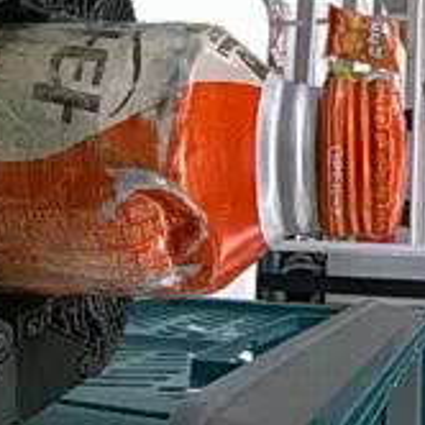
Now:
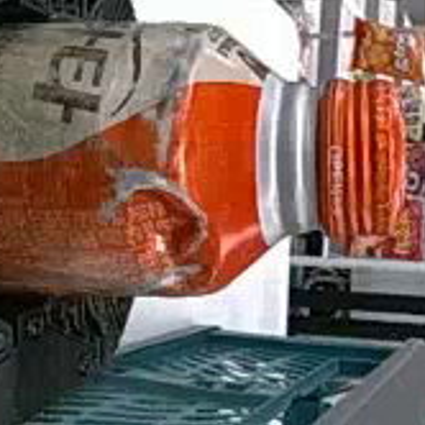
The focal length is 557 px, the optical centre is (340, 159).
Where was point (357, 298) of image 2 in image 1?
[332, 282]
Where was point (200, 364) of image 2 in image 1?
[165, 322]
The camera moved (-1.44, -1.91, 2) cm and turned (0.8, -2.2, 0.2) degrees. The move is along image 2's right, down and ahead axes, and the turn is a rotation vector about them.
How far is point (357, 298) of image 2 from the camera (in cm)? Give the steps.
Same point in image 1: (332, 282)
Lens distortion: small
Corrected for the turn = (332, 282) rotated by (-0.8, 2.2, -0.2) degrees = (354, 290)
Disparity in y = 290 - 298 = -8 px, too small to triangulate
Depth ~ 149.1 cm
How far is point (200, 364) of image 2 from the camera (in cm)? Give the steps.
Same point in image 1: (165, 322)
Lens distortion: small
Corrected for the turn = (165, 322) rotated by (-0.8, 2.2, -0.2) degrees = (188, 329)
Disparity in y = 329 - 364 = -35 px
Pixels from centre = 329 - 159 = 170 px
Depth = (focal length * move down - pixels from centre * move ahead) / disparity = (557 * (-1.91) - 170 * 2) / (-35) = (-1063.87 - 340) / (-35) = -1403.87 / (-35) = 40.1 cm
